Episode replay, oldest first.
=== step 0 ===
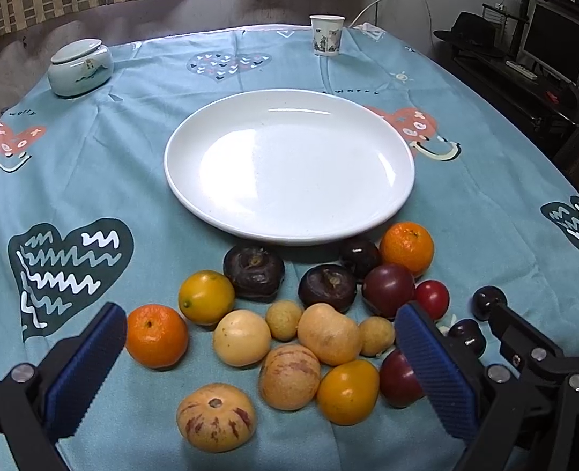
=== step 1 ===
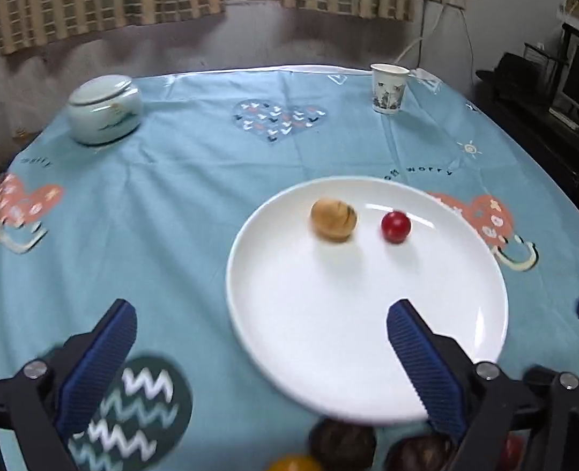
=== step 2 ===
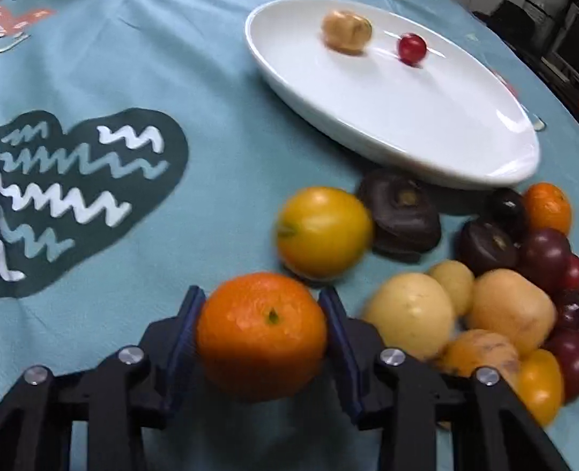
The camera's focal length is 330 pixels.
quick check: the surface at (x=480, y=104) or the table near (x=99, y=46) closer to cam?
the table near (x=99, y=46)
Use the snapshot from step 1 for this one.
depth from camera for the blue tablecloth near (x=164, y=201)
36.7cm
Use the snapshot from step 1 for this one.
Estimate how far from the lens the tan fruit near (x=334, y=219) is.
30.9cm
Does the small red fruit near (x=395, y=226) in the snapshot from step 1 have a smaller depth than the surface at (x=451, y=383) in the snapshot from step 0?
no
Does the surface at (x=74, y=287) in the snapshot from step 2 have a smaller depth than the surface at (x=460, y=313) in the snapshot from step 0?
yes
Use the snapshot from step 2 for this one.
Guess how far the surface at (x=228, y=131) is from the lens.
18.3cm
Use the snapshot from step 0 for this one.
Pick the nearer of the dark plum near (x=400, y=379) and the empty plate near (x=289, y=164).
the dark plum
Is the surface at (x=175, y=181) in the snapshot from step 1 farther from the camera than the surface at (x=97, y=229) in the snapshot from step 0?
yes
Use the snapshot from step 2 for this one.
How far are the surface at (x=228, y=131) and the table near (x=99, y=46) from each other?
16.5cm
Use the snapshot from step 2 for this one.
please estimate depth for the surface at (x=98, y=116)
16.8cm
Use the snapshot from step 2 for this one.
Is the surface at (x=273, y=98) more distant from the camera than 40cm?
no
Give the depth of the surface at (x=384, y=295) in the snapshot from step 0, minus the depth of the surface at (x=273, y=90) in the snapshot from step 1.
-37.4cm
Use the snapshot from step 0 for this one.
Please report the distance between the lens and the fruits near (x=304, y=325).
20.3cm
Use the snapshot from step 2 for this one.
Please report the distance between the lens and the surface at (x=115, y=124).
16.7cm
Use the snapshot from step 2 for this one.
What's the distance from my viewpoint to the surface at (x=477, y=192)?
19.7cm
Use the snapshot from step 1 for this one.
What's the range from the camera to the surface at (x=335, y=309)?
27.9cm
